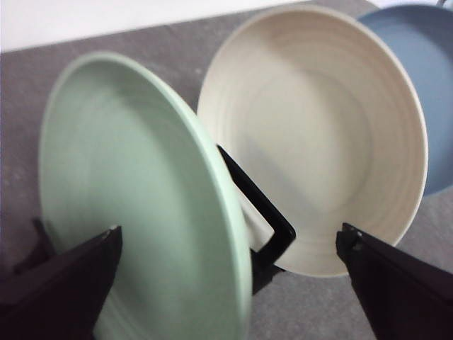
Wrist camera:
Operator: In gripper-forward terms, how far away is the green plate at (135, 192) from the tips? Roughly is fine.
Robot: about 7 centimetres
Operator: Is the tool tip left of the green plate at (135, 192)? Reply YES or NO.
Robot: NO
